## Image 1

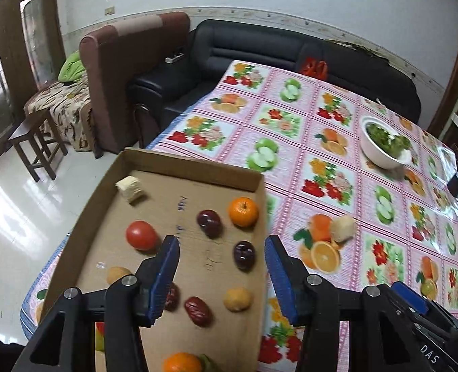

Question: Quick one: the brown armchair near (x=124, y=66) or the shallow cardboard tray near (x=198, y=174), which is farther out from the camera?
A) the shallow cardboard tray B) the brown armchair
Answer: B

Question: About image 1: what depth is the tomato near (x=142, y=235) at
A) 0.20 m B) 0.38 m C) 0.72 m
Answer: A

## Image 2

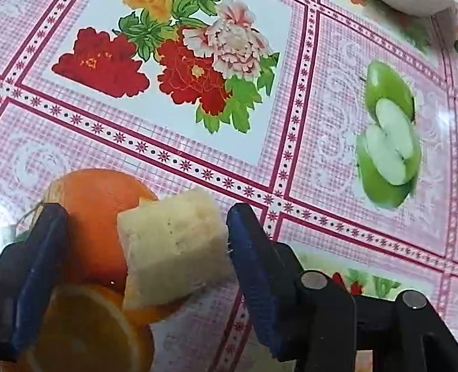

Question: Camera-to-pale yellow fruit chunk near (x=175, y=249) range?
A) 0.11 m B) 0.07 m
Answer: A

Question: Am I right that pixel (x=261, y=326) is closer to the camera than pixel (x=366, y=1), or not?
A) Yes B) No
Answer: A

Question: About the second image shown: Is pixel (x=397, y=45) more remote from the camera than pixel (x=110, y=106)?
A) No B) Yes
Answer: B

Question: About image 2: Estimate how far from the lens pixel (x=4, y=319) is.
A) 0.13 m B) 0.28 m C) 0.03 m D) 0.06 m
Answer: D

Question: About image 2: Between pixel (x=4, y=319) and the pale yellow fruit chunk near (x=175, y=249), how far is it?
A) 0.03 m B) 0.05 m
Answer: B

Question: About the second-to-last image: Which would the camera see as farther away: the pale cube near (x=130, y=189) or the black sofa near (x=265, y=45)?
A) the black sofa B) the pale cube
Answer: A

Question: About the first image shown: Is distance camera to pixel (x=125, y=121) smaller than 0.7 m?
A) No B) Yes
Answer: A

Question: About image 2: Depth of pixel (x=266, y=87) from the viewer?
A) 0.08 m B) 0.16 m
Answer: B

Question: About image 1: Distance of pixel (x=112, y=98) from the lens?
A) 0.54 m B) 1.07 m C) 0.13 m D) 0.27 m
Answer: B

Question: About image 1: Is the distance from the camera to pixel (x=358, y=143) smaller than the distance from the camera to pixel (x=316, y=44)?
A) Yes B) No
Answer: A

